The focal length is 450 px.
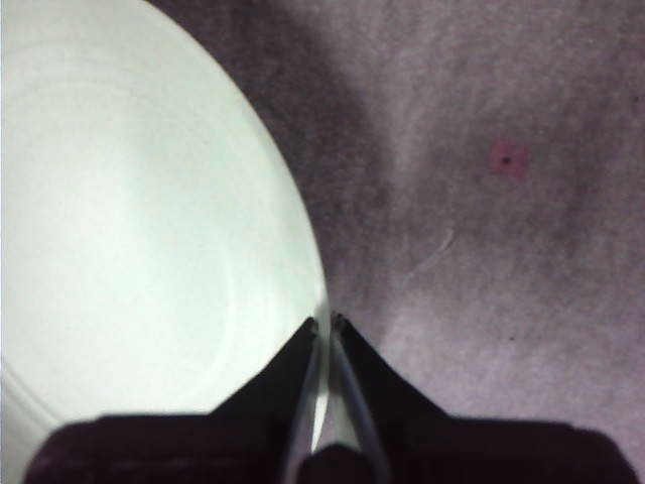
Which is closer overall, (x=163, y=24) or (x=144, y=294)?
(x=163, y=24)

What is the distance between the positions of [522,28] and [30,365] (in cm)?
21.2

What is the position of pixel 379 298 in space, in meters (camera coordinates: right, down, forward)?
(0.016, 0.019, 0.148)

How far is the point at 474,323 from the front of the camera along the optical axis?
141mm

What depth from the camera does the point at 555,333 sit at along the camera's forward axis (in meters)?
0.135

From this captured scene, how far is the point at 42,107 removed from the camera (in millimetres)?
155

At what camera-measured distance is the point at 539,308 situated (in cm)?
13.4

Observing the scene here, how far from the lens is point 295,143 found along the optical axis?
0.144 m

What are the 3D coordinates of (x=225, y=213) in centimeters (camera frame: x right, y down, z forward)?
(-3.5, -0.9, 15.0)

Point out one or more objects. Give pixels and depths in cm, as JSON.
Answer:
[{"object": "green plate", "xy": [132, 232], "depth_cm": 16.1}]

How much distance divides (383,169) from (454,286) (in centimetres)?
4.2

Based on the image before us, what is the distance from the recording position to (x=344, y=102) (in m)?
0.137

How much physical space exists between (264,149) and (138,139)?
0.044 m

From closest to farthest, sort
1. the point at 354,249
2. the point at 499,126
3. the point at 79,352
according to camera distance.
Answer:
the point at 499,126 → the point at 354,249 → the point at 79,352

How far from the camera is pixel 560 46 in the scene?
11.8cm

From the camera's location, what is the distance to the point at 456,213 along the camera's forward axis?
0.443 ft

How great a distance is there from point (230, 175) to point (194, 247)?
0.029m
